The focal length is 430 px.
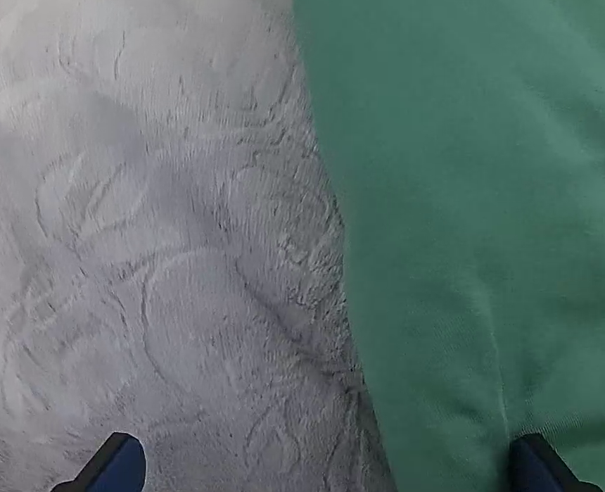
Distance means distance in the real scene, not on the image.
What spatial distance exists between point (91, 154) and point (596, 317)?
164mm

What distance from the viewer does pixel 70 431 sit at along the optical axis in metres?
0.101

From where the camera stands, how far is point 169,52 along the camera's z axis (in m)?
0.144

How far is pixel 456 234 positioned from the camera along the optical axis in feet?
0.339

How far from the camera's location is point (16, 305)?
11.2 centimetres

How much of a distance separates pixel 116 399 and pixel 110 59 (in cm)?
12.1

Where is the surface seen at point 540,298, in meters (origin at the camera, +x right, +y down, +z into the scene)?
(0.064, 0.012, 0.103)

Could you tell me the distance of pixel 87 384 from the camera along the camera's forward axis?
0.348ft

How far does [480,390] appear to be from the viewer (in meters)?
0.095

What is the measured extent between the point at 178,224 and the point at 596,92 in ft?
0.447

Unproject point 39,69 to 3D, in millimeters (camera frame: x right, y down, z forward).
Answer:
(-106, -76, 143)

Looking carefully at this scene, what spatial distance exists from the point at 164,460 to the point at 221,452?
0.016 metres

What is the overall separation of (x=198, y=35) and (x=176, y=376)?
121 millimetres

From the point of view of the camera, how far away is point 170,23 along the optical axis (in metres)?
0.149

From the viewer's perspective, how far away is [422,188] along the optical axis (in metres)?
0.107

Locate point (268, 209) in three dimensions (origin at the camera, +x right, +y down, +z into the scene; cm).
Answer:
(-1.0, -1.1, 12.5)

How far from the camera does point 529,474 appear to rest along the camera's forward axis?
0.083 meters

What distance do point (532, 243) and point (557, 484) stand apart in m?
0.062
